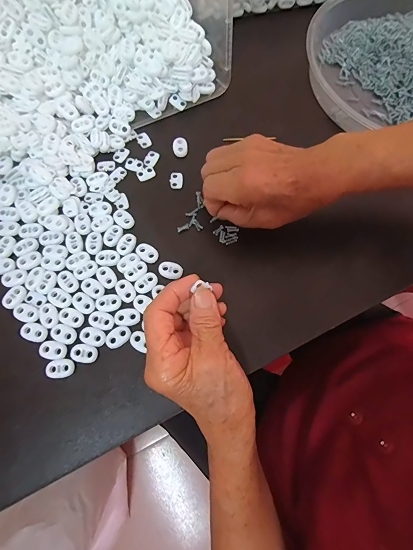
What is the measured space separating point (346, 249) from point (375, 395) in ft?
0.466

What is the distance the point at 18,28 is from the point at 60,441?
0.395 metres

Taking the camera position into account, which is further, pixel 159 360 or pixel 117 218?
pixel 117 218

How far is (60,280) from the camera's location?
0.944 feet

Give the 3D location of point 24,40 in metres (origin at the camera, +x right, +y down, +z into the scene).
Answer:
(-0.185, -0.238, 0.320)

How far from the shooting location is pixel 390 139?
237mm

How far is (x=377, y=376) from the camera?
1.008 feet

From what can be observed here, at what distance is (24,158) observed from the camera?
315 mm

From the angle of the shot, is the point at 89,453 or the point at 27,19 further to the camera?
the point at 27,19

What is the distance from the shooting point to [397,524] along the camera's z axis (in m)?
0.205

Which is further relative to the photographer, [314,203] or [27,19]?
[27,19]

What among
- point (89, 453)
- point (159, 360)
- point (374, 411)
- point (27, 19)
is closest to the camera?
point (159, 360)

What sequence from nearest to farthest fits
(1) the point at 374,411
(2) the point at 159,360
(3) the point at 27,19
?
(2) the point at 159,360 < (1) the point at 374,411 < (3) the point at 27,19

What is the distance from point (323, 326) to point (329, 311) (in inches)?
0.66

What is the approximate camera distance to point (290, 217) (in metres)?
0.260

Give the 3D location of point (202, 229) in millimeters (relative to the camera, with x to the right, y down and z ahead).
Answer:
(-4, -46, 313)

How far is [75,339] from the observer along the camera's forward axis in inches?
10.70

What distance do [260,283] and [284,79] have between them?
266 mm

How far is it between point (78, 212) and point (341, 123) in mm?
302

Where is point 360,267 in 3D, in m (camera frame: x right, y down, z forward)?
(0.153, -0.008, 0.313)

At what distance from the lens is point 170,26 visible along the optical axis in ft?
1.100

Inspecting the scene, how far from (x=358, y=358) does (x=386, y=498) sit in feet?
0.478

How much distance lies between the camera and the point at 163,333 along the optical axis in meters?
0.214
